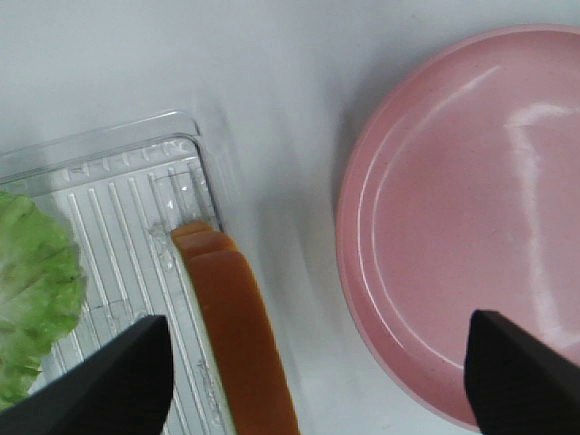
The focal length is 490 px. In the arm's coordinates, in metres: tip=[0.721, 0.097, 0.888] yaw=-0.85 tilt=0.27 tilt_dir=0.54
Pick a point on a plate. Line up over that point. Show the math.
Plate: pixel (490, 195)
Spot straight below the gripper: (298, 246)
Error right in the picture ~ 0.106 m
Error up in the picture ~ 0.031 m
Picture right, in the arm's axes = (cos(yaw), sin(yaw)) = (cos(-0.85), sin(-0.85)) = (0.660, -0.751)
Picture up, in the arm's axes = (-sin(yaw), cos(yaw)) = (0.751, 0.660)
Move = error right * picture right + error up * picture up = 0.106 * (0.660, -0.751) + 0.031 * (0.751, 0.660) = (0.093, -0.059) m
New position = tip + move = (0.721, 0.097) + (0.093, -0.059) = (0.814, 0.038) m
Length of the move = sqrt(0.093**2 + (-0.059)**2) = 0.110 m
Lined up before the move (within 0.02 m)? 0.110 >= 0.02, so no
